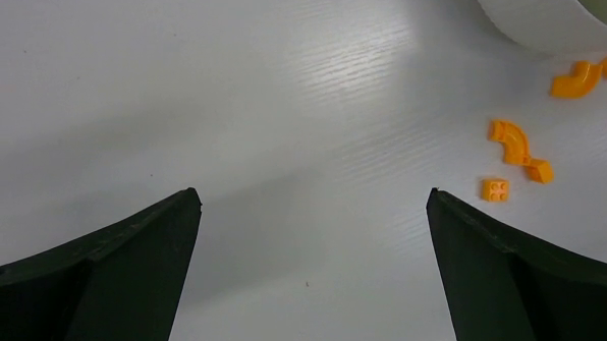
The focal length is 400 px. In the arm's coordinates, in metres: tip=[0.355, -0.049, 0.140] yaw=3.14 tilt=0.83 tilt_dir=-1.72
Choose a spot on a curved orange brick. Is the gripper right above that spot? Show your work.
Curved orange brick: pixel (573, 86)
Where the gripper would land: (290, 166)
Gap right in the picture ~ 0.219 m
Gap up in the picture ~ 0.058 m
Picture right, in the arm's axes = (cos(yaw), sin(yaw)) = (cos(3.14), sin(3.14)) = (-1.000, 0.002)
Picture up, in the arm's axes = (-sin(yaw), cos(yaw)) = (-0.002, -1.000)
Move = gap right * picture right + gap up * picture up = 0.219 * (-1.000, 0.002) + 0.058 * (-0.002, -1.000) = (-0.219, -0.058) m
Goal = tip + move = (0.355, -0.049) + (-0.219, -0.058) = (0.136, -0.107) m
Length of the move = sqrt((-0.219)**2 + (-0.058)**2) = 0.227 m
Lined up (within 0.02 m)? 0.227 >= 0.02, so no
